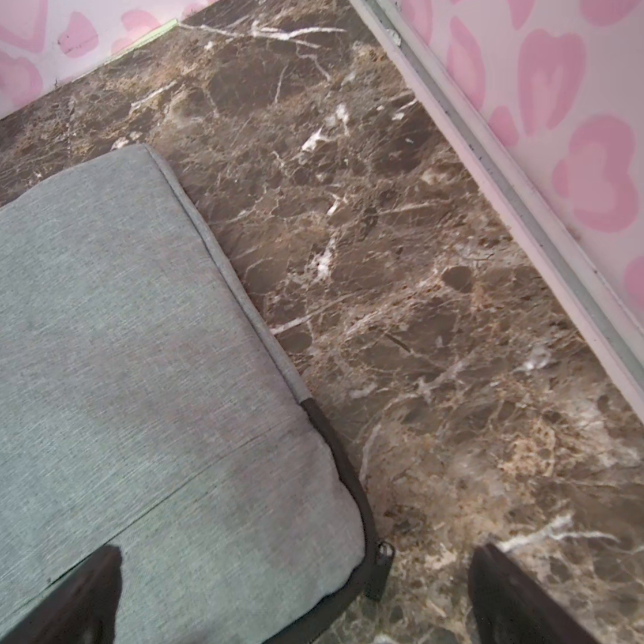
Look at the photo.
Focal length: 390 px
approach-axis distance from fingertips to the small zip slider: 2.4 inches
